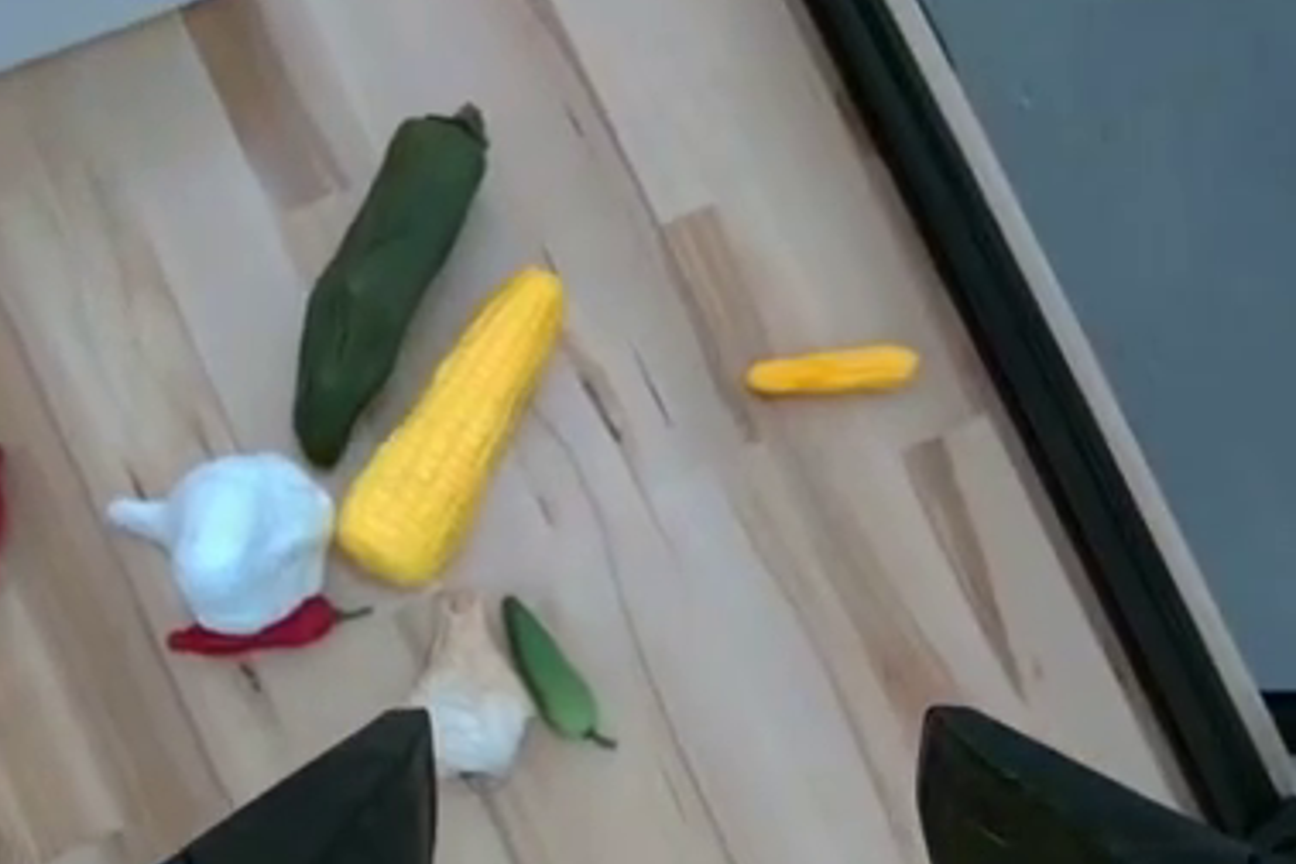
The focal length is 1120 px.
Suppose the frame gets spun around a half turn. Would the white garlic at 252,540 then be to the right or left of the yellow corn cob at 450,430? right
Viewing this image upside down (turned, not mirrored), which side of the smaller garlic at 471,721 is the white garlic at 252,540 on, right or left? right
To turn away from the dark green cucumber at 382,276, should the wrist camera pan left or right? right
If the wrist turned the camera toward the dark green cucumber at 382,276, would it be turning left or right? left
